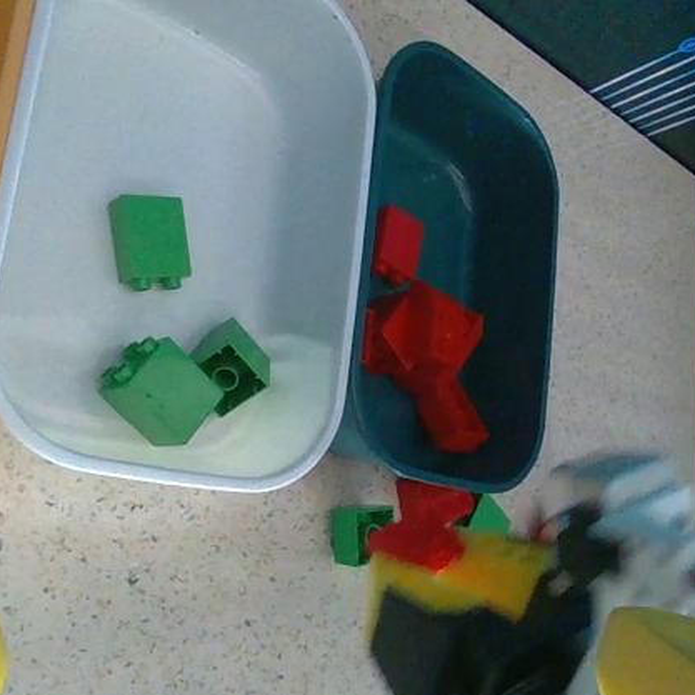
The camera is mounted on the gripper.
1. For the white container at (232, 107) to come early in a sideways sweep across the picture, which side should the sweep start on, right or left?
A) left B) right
A
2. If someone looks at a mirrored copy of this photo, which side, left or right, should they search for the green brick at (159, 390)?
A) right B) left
A
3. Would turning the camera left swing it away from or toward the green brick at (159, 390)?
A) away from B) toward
B
